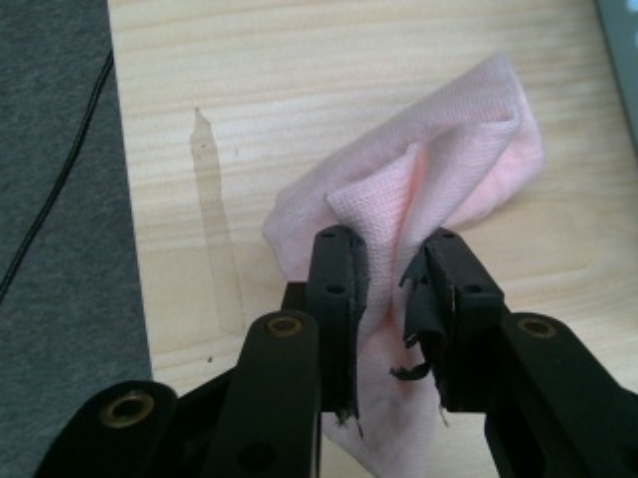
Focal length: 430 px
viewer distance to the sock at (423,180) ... 0.113 meters.
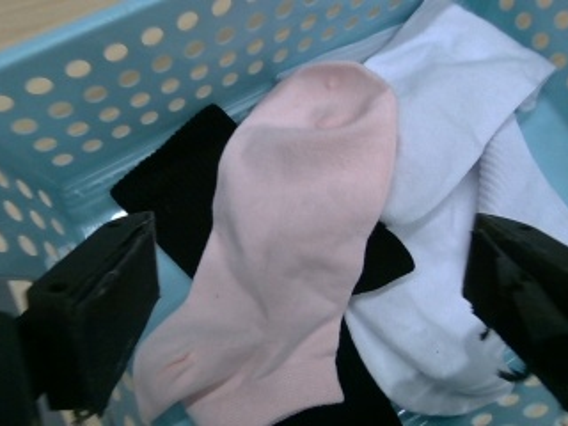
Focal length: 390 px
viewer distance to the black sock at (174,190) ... 0.192 meters.
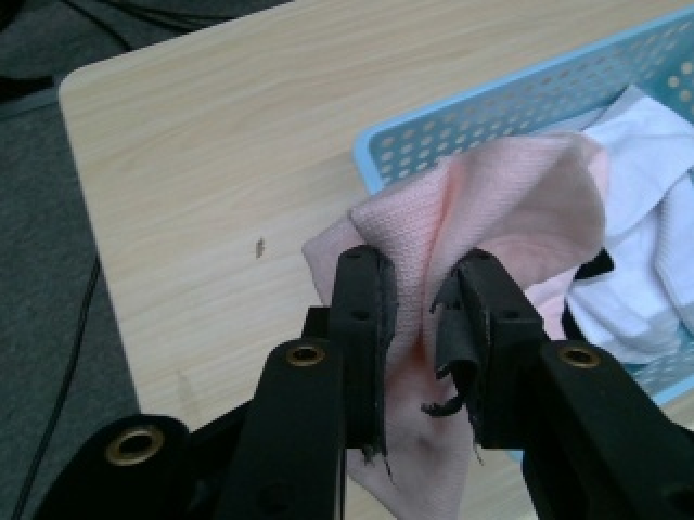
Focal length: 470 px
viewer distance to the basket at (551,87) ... 0.326 meters.
